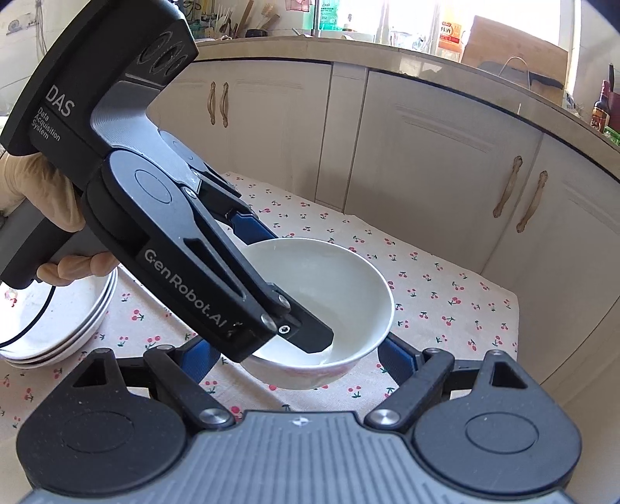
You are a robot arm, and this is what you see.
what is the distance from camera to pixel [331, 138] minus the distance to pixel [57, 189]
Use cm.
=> About 55.9cm
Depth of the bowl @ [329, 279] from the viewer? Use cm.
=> About 18.2cm
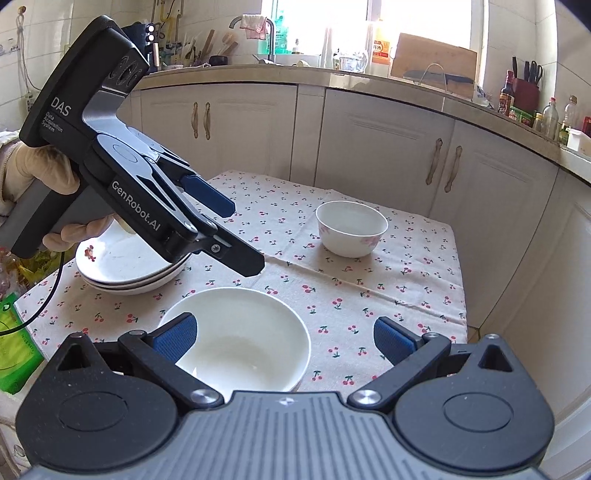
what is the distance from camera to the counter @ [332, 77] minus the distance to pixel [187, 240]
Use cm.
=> About 50.8cm
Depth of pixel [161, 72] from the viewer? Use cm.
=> About 82.0cm
